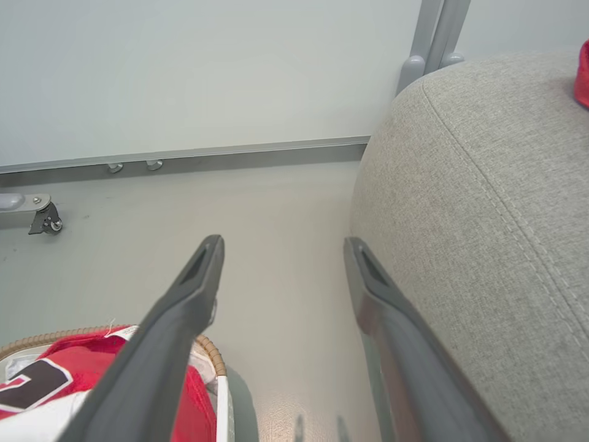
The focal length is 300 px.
How far from point 268,347 is point 559,93?
[1] 43.0 cm [2] 81.9 cm [3] 22.6 cm [4] 11.9 cm
1
Which one's nearer, point 258,167 or point 305,380?
[1] point 258,167 [2] point 305,380
2
For point 268,347 and point 559,93, which is farther from the camera?
[1] point 268,347 [2] point 559,93
1
Compute the depth of point 112,218 in camera coordinates.
[1] 226.7 cm [2] 62.3 cm [3] 118.9 cm
2
What's the depth of point 208,374 in this frame?
[1] 32.9 cm [2] 3.4 cm [3] 15.4 cm [4] 7.2 cm
1
